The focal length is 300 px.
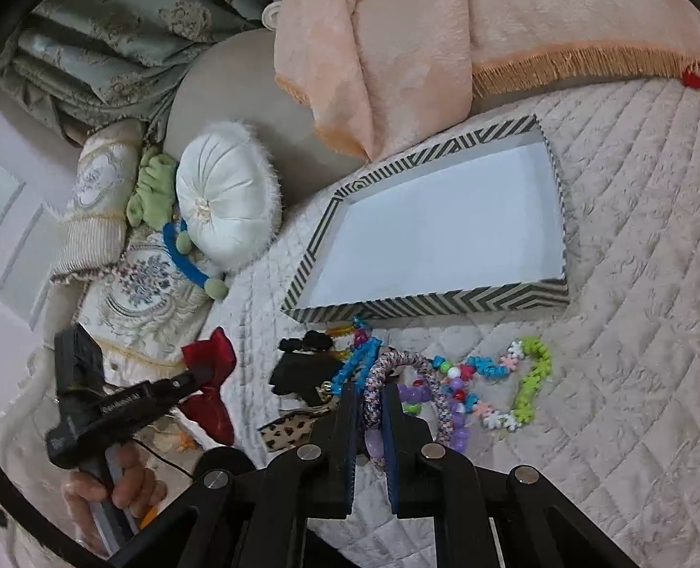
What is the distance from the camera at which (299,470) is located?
0.219ft

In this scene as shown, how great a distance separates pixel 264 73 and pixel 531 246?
615 mm

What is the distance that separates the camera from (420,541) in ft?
0.49

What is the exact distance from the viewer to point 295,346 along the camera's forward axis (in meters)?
0.34

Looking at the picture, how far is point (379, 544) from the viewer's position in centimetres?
16.9

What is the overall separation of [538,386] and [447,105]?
1.376 feet

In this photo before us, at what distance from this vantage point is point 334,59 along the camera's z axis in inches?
15.83

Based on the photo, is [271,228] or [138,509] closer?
[138,509]

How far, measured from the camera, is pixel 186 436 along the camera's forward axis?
726mm

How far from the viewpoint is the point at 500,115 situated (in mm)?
357

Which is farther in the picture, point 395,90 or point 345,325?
point 395,90

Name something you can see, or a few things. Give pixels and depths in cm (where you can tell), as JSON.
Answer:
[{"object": "black scrunchie", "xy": [309, 344], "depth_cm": 33.8}, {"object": "peach fringed blanket", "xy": [385, 68], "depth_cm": 39.6}, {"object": "blue bead string", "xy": [360, 356]}, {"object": "round white tufted cushion", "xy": [226, 209], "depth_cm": 64.0}, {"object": "leopard-print strap", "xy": [282, 431], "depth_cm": 23.2}, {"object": "floral embroidered pillow", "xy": [145, 287], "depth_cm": 76.0}]

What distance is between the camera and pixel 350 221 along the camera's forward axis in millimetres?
465

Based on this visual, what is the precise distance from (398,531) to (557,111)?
1.606ft

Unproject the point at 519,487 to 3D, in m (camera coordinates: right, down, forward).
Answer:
(0.042, 0.050, 0.053)

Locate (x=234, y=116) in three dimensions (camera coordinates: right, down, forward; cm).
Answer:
(-28.3, -41.6, 62.1)

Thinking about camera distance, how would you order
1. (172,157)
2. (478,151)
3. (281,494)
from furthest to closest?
(172,157) → (478,151) → (281,494)

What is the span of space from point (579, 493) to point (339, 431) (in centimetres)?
14.9
